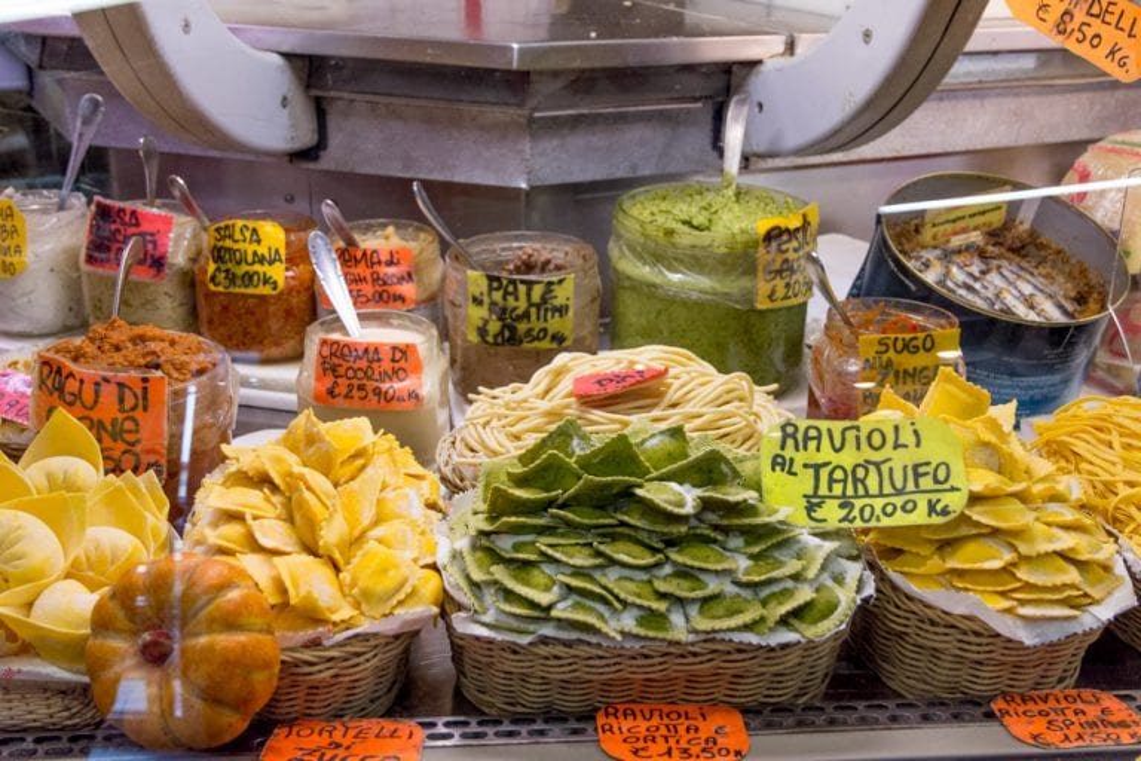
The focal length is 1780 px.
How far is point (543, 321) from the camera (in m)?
1.57
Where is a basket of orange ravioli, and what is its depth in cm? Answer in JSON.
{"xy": [990, 568], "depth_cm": 118.8}
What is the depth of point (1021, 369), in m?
1.48
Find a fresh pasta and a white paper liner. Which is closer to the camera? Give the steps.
Fresh pasta: at (611, 413), depth ≈ 143.8 cm
White paper liner: at (560, 635), depth ≈ 115.0 cm
Depths: 115.0 < 143.8
Closer: white paper liner
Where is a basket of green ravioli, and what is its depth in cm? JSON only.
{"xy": [638, 578], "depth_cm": 117.0}
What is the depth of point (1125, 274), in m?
1.53
